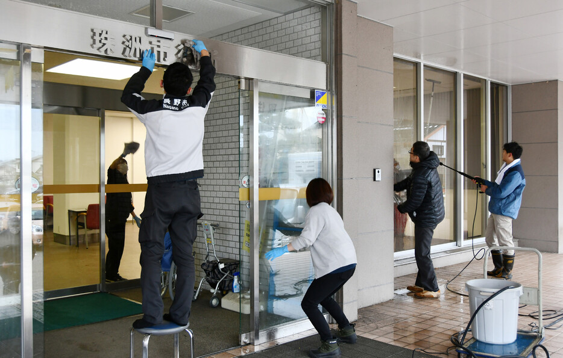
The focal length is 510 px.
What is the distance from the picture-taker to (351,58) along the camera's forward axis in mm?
5094

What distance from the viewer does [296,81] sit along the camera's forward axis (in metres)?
4.71

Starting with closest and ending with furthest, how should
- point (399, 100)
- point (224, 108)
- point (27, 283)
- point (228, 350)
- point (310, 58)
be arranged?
point (27, 283)
point (228, 350)
point (310, 58)
point (224, 108)
point (399, 100)

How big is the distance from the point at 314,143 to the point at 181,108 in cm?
216

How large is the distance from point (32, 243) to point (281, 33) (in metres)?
2.94

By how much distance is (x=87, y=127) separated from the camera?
21.4 feet

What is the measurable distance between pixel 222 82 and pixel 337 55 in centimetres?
168

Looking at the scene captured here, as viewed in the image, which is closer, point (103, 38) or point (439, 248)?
point (103, 38)

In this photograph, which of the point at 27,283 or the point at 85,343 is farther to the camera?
the point at 85,343

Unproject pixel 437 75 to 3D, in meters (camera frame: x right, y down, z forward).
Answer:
(2.60, -1.73, 8.52)

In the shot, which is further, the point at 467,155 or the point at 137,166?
the point at 467,155

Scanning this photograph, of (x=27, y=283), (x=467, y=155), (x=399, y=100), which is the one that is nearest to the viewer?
(x=27, y=283)

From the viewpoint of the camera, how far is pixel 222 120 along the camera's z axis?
6.13 meters

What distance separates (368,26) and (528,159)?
576 cm

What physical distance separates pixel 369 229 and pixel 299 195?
1.16 metres

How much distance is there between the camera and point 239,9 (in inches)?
180

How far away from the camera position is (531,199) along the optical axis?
32.1ft

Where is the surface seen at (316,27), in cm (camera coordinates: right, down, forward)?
(34, -148, 502)

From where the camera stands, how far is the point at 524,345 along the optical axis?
3918 mm

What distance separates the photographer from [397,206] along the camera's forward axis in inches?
270

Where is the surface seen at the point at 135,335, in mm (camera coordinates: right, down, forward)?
(-1328, 1430, 4668)

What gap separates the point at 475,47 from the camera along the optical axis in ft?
23.4

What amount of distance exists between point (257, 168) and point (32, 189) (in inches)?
73.2
